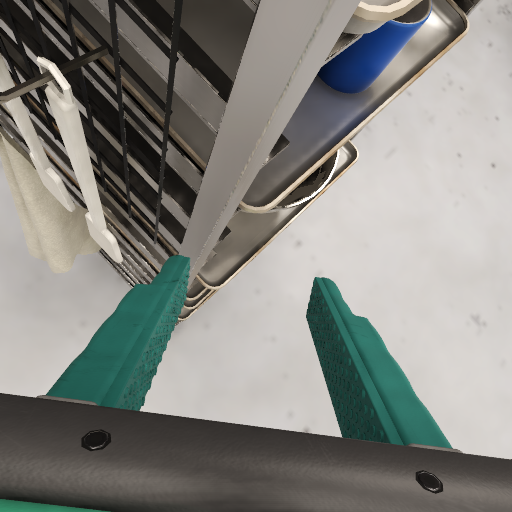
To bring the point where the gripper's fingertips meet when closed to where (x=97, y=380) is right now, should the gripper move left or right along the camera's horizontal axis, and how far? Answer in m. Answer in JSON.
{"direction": "left", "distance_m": 0.036}

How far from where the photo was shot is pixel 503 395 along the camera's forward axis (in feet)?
5.554

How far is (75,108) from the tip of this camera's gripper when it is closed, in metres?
0.142

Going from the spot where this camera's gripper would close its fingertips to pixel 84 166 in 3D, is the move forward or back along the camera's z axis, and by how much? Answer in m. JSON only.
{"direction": "forward", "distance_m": 0.074}

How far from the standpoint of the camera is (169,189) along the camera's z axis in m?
0.442

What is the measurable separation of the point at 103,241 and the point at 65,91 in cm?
27.3

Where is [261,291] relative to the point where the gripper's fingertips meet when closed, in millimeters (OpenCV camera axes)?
(25, 121, 1310)

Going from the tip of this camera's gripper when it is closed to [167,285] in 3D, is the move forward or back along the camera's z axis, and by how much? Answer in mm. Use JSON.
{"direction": "back", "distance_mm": 46}

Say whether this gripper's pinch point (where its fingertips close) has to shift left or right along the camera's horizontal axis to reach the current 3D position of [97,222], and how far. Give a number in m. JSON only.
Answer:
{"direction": "left", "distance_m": 0.156}

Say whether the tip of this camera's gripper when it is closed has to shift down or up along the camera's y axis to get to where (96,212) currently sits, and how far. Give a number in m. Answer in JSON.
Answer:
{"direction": "up", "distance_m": 0.058}

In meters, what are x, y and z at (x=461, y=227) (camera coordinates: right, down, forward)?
(0.989, -0.137, 1.875)

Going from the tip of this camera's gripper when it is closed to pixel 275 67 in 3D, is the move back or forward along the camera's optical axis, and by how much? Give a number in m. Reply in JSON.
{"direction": "back", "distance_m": 0.061}

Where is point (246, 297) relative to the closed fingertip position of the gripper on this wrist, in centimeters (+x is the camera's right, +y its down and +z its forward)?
(-3.3, 14.2, 128.8)

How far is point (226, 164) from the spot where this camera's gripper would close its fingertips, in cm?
7.2

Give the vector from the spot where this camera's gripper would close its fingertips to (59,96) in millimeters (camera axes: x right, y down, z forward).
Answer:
(-105, -105, 6)

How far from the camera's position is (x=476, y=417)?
1.629 metres

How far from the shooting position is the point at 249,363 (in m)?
1.433

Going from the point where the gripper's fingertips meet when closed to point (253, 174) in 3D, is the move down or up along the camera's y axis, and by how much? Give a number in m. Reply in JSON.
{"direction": "up", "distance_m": 0.068}

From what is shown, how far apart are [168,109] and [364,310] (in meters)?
1.525
